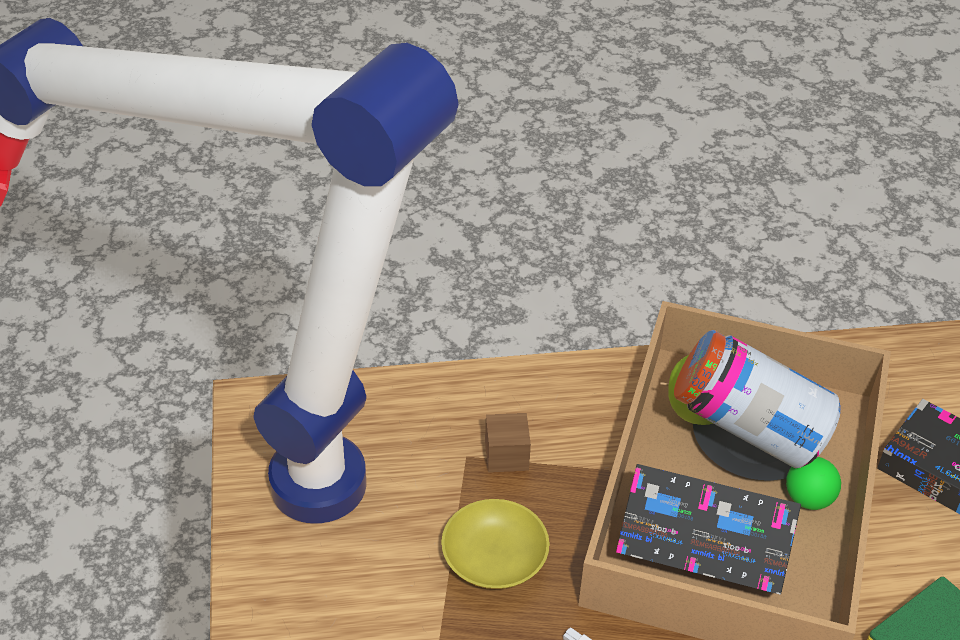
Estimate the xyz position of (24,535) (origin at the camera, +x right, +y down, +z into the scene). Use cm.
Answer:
(-83.0, 39.3, 249.4)

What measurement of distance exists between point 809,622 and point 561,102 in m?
2.325

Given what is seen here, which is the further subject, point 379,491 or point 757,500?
point 379,491

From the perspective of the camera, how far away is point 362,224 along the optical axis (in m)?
1.111

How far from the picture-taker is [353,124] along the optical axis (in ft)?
3.329

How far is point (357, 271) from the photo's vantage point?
116.2 cm

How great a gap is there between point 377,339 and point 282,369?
209mm

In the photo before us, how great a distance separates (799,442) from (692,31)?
2477mm

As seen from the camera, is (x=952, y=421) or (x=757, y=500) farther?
(x=952, y=421)

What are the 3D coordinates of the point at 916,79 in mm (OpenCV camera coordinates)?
(1132, -624, 3551)

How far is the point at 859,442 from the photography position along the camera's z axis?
1.531 metres

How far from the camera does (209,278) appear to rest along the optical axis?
297.8 cm

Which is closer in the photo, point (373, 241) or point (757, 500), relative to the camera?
point (373, 241)

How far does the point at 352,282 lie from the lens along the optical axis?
1.173m

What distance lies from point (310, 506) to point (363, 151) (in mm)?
513

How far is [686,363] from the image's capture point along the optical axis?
1.452 m

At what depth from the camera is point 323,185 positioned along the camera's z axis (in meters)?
3.206

